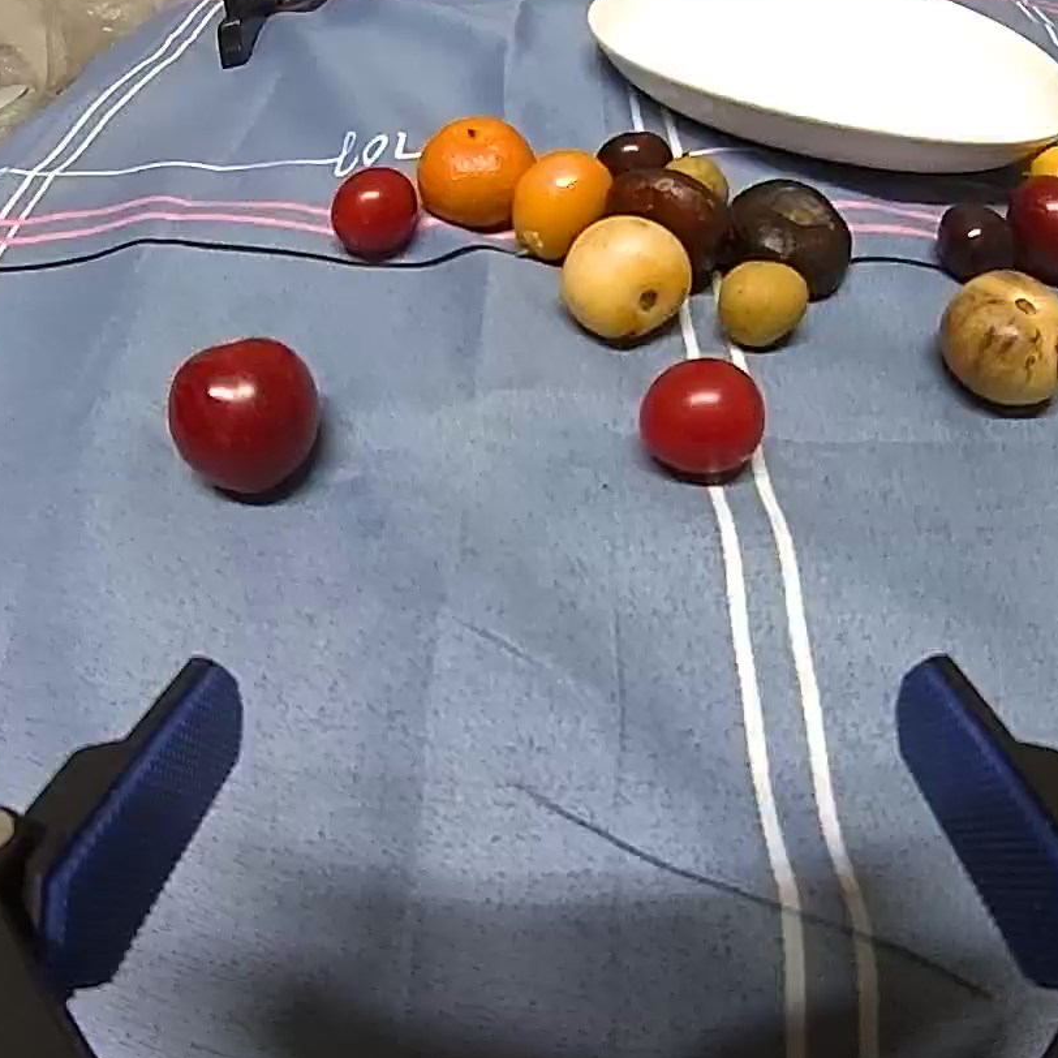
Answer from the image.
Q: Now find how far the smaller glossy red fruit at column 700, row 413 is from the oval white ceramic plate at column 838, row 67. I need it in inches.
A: Approximately 11.6 in.
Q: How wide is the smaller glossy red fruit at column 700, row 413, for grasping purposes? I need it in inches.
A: Approximately 1.2 in.
